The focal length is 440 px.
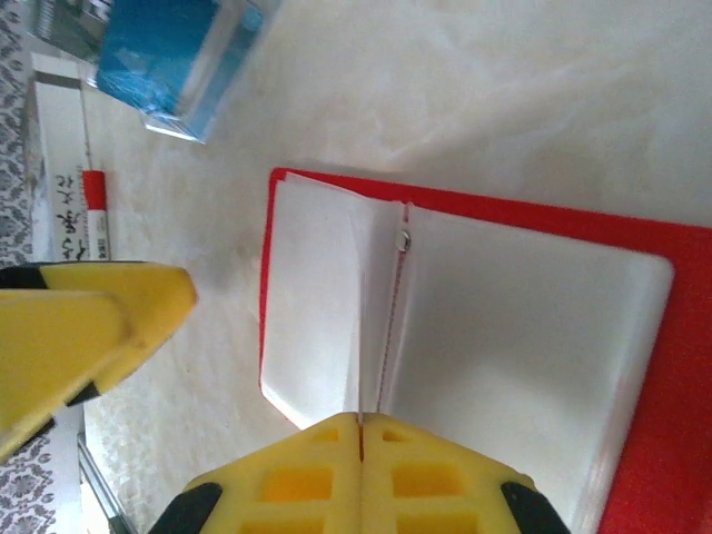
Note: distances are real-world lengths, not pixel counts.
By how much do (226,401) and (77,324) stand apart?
0.467 feet

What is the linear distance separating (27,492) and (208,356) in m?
0.553

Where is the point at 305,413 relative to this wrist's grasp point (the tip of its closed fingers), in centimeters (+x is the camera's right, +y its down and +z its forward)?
(-2.1, 2.0, 7.8)

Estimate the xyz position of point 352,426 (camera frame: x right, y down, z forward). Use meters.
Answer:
(-0.001, 0.029, 0.083)

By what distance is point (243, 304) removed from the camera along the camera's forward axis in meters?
0.224

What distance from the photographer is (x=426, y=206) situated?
12.8 centimetres

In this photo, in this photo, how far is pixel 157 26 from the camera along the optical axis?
0.621 feet

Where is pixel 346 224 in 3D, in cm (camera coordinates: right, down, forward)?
(-0.3, -1.6, 14.7)

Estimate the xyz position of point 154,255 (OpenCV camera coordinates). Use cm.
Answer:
(-15.0, -1.2, 32.4)

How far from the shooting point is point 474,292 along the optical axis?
0.116 metres

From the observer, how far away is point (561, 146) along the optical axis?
0.101 metres

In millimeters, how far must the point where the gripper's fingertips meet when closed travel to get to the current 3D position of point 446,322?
43

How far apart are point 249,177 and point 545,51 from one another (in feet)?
0.471

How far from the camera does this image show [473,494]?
0.061m

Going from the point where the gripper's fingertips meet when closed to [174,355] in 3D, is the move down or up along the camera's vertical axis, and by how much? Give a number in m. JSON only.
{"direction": "down", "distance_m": 0.023}

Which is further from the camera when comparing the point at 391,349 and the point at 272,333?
the point at 272,333

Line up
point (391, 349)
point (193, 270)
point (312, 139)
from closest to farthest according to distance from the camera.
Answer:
point (391, 349)
point (312, 139)
point (193, 270)

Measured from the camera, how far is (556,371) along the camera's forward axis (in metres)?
0.102

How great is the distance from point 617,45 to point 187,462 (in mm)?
324

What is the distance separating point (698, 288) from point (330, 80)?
130 millimetres

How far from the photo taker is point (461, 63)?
0.119 meters

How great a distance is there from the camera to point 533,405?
0.107 meters

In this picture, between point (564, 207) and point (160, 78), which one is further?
point (160, 78)

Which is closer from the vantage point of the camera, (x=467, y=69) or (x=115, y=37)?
(x=467, y=69)

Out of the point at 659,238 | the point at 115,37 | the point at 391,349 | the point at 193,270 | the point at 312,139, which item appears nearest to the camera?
the point at 659,238

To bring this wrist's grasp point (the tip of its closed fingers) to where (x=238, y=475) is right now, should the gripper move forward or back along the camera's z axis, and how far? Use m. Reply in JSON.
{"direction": "back", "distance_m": 0.028}

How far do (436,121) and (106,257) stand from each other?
0.391 metres
